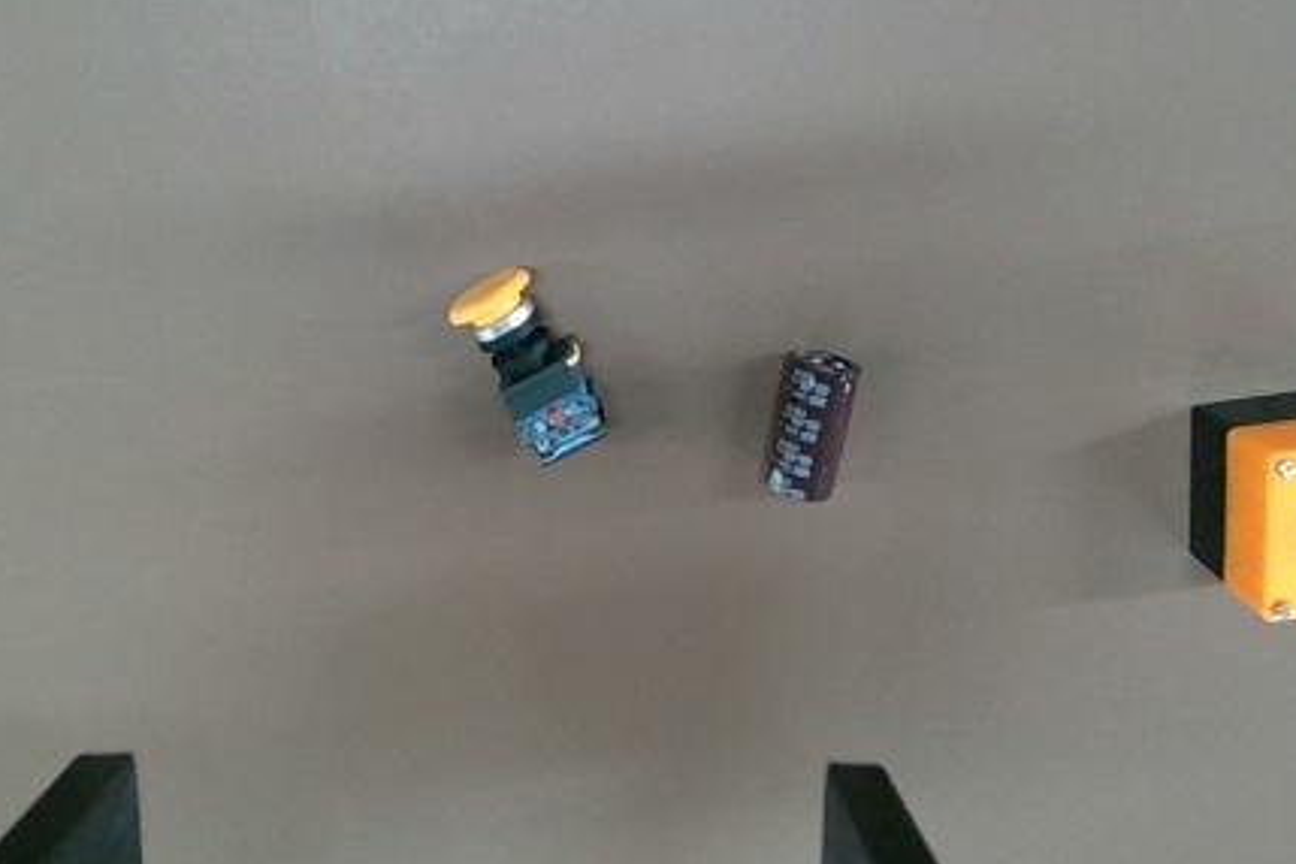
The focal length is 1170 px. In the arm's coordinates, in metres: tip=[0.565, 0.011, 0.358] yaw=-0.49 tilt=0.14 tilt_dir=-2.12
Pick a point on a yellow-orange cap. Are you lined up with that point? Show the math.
Yellow-orange cap: pixel (496, 294)
Going straight down, the gripper lands at: (542, 293)
Error right in the image ≈ -0.018 m
Error up in the image ≈ 0.005 m
Image right, in the arm's axes = (cos(yaw), sin(yaw)) = (cos(-0.49), sin(-0.49)) = (0.882, -0.471)
Image up, in the arm's axes = (-sin(yaw), cos(yaw)) = (0.471, 0.882)
Move = error right × image right + error up × image up = -0.018 × (0.882, -0.471) + 0.005 × (0.471, 0.882) = (-0.014, 0.013) m
New position = tip + move = (0.565, 0.011) + (-0.014, 0.013) = (0.551, 0.024) m
Distance to move = √((-0.014)² + 0.013²) = 0.019 m
Lined up (within 0.02 m)? 0.019 < 0.02, so yes
